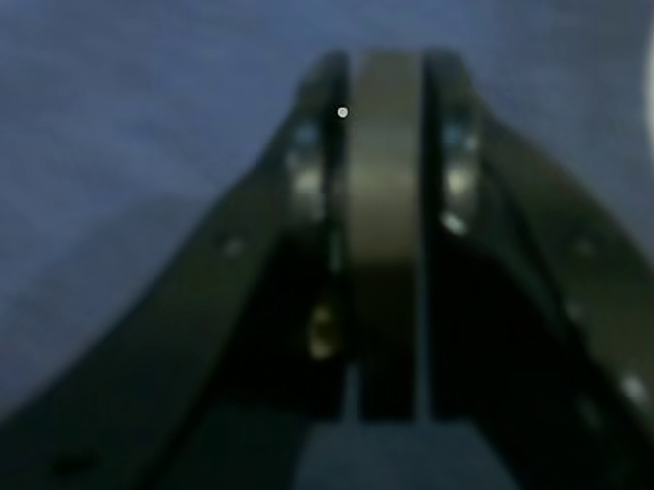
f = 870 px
pixel (180, 392) depth estimate - 6.8 cm
pixel (5, 149) depth estimate - 16.3 cm
pixel (472, 122) depth estimate - 9.7 cm
